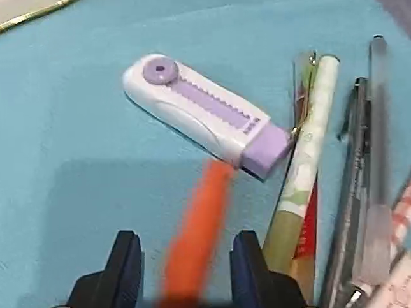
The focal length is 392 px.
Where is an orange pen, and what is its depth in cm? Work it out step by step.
Position in the image: (202, 214)
Edge pixels: (172, 241), (214, 254)
Apparent size = √((214 − 172)² + (254 − 241)²) = 44 px
True size ≈ 1.5 cm
Distance = focal length × true size / apparent size = 392 × 1.5 / 44 = 13.4 cm
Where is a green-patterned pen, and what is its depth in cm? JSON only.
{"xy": [310, 144], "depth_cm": 15.1}
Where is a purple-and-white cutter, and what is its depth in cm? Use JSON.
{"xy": [205, 112], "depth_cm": 15.3}
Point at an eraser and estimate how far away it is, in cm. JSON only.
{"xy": [400, 297], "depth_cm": 11.1}
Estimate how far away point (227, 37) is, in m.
0.201
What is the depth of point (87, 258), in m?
0.132
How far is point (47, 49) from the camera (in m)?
0.199
